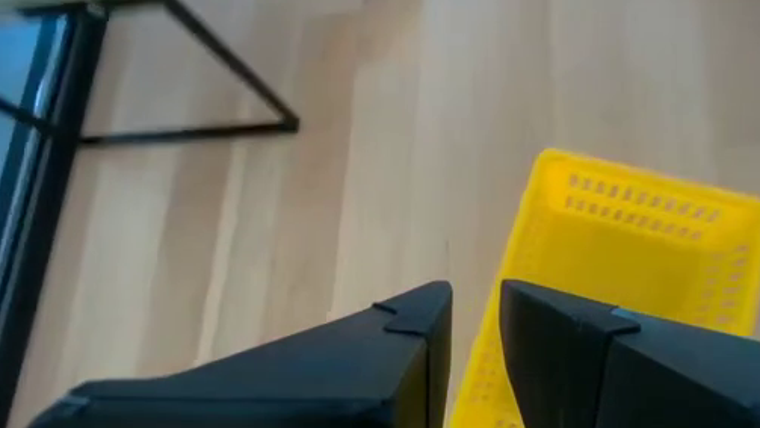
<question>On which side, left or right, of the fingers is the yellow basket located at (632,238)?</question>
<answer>right</answer>
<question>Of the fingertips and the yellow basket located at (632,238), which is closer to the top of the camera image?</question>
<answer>the yellow basket located at (632,238)</answer>
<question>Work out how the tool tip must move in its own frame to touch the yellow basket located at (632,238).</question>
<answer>right 11.4 cm, then down 5.4 cm, then forward 18.0 cm</answer>
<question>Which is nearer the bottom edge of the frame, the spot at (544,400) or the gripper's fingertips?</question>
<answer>the spot at (544,400)</answer>
